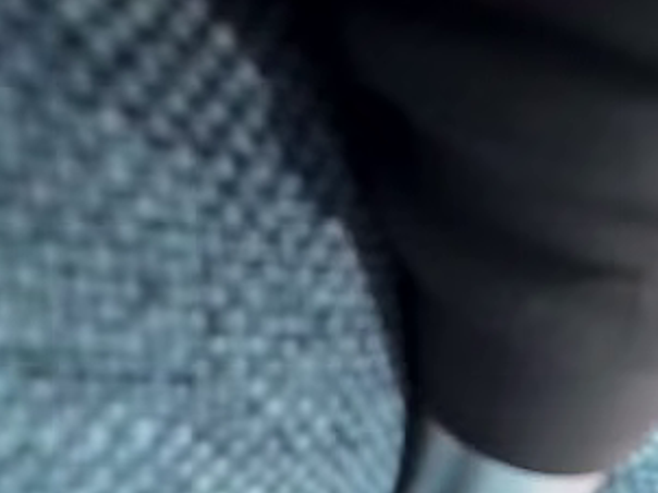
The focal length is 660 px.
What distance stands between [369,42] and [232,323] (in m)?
0.027

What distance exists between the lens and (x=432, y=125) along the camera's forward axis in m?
0.057

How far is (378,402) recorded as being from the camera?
0.232ft

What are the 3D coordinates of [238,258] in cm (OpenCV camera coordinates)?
(-0.8, 0.1, 6.2)

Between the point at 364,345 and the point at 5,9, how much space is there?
1.67 inches

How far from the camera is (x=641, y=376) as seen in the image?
0.197 feet

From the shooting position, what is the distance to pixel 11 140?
5.5 centimetres

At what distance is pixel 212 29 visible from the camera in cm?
6.0

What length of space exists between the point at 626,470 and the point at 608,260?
0.125ft

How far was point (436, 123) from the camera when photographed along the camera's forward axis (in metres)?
0.056

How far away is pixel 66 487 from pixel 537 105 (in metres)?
0.045

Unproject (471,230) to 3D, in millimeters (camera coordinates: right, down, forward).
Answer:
(13, -1, 59)

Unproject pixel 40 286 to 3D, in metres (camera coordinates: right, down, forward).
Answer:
(-0.023, 0.003, 0.053)

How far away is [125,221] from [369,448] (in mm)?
36

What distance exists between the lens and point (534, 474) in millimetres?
71

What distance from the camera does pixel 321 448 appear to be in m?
0.068

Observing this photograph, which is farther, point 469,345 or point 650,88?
point 469,345

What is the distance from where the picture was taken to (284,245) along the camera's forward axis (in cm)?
6.4

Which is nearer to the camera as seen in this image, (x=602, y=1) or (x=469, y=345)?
(x=602, y=1)
